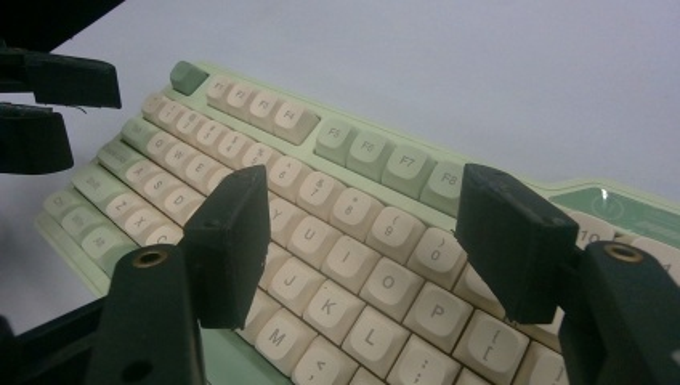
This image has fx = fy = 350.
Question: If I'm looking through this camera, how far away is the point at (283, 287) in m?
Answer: 0.134 m.

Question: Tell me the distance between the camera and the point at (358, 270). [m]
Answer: 0.130 m.

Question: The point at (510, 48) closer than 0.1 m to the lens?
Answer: No.

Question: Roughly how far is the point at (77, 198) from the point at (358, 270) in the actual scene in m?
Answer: 0.165 m.

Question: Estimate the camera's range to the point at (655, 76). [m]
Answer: 0.186 m.

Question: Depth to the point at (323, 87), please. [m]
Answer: 0.240 m.

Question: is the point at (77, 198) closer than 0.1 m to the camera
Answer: No.

